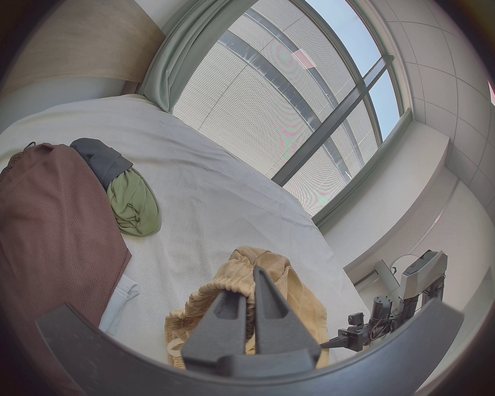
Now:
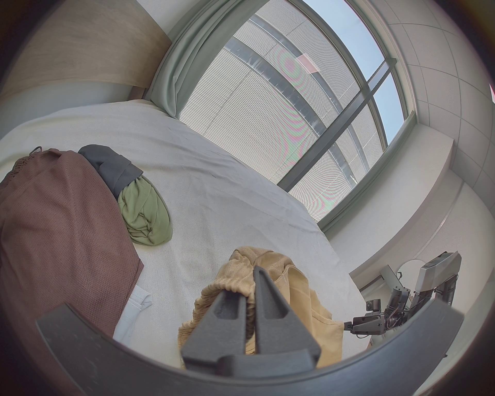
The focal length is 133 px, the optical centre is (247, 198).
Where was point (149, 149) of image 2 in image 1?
[140, 143]
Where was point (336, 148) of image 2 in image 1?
[332, 144]
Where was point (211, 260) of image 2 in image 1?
[200, 251]
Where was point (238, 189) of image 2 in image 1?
[230, 182]
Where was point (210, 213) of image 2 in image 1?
[200, 205]
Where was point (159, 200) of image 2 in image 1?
[148, 191]
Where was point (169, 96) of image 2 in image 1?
[162, 90]
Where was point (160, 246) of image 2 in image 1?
[148, 237]
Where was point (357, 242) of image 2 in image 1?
[351, 237]
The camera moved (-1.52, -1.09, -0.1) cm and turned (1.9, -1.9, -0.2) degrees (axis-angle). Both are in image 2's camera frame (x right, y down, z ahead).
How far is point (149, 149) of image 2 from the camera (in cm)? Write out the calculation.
In image 1: (140, 143)
Lens distortion: too large to triangulate
Estimated depth ≈ 36.7 cm
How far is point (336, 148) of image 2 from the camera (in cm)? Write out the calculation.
In image 1: (332, 144)
Lens distortion: too large to triangulate
Estimated depth ≈ 129.6 cm
